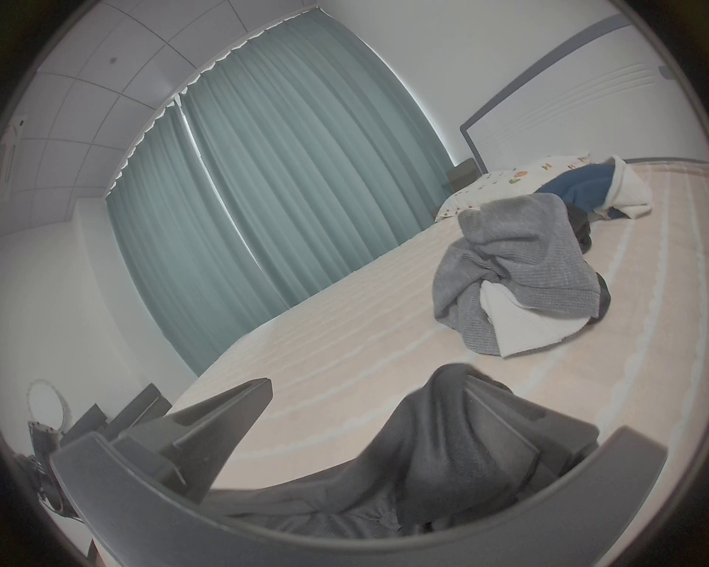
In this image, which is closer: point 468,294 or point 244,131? point 468,294
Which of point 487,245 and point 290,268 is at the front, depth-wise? point 487,245
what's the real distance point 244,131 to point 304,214 88.4cm
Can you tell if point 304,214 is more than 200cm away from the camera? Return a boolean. false
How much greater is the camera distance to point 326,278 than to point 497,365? 129.3cm
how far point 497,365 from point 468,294 9.6cm
